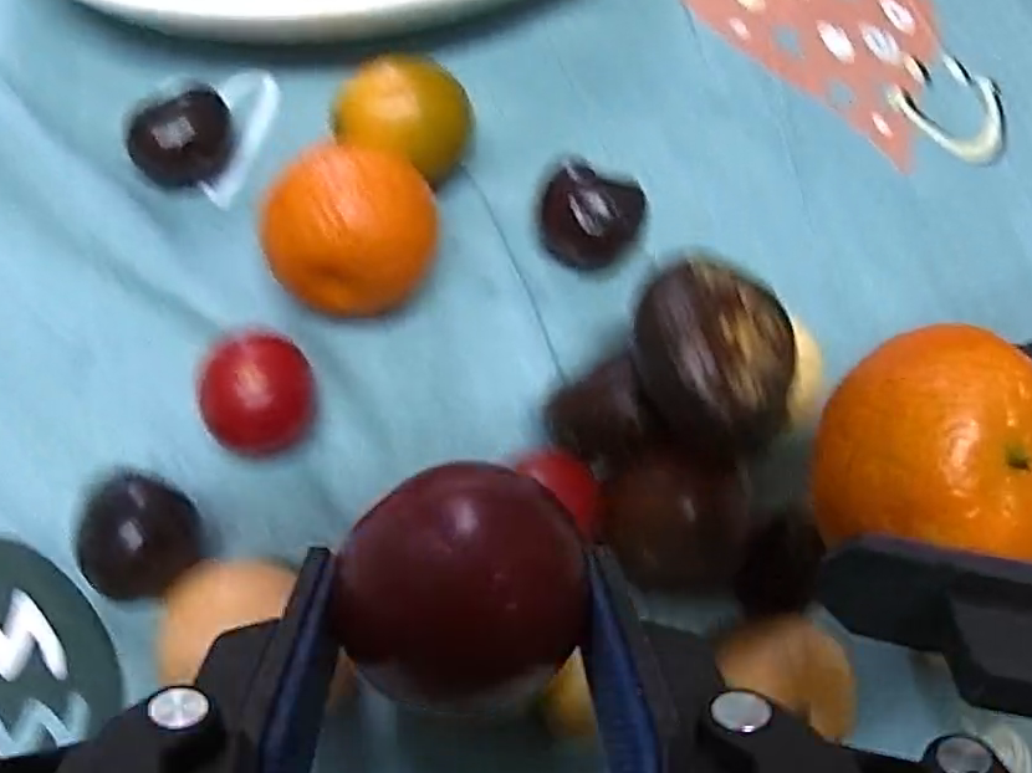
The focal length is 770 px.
Prompt: Horizontally speaking, does the red tomato at (x=253, y=393) need to move left or right to be in the middle of the image?
(a) left
(b) right
Response: (b)

Prompt: Relative to the dark red plum at (x=459, y=587), how far left/right, up/down and forward/back is the red tomato at (x=253, y=393), using the camera's directions?
(a) 4.7cm to the right / 2.3cm down / 7.4cm forward
(b) 4.7cm to the left / 2.3cm down / 7.4cm forward
(c) 4.7cm to the left / 2.3cm up / 7.4cm forward
(d) 4.7cm to the right / 2.3cm up / 7.4cm forward
Response: (c)

Prompt: Would the red tomato at (x=253, y=393) be narrow enough to fit between fingers spread 7cm apart?
(a) Yes
(b) No
Response: (a)

Prompt: In terms of width, is the dark red plum at (x=459, y=587) smaller than 5.5cm?
(a) No
(b) Yes
Response: (b)

